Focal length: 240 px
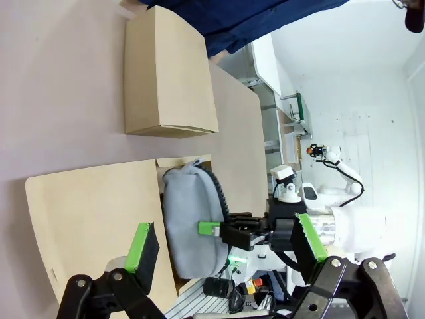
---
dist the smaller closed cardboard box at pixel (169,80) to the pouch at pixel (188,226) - 0.26 meters.
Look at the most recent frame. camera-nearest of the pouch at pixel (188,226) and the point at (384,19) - The pouch at pixel (188,226).
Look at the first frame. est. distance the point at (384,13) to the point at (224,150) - 2.35 meters.
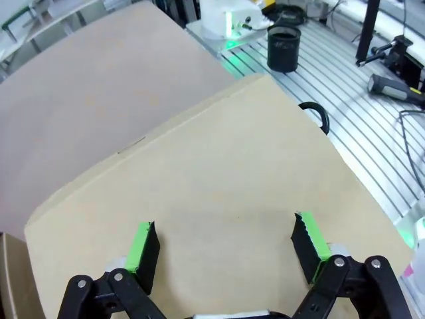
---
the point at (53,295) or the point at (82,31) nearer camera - The point at (53,295).
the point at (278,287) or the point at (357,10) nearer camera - The point at (278,287).
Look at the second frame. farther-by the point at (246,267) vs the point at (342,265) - 0.04 meters.
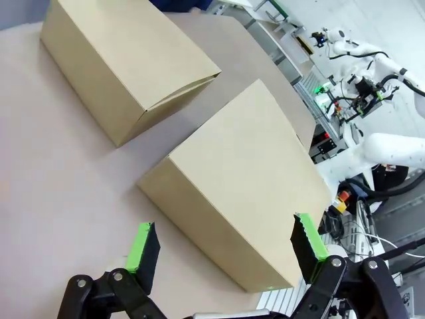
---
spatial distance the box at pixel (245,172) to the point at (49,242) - 0.25 meters.
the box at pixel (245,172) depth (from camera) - 0.31 meters.
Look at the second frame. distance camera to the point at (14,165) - 0.33 meters.
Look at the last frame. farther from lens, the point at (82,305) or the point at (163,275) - The point at (163,275).
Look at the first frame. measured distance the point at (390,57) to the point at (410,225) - 2.30 meters.
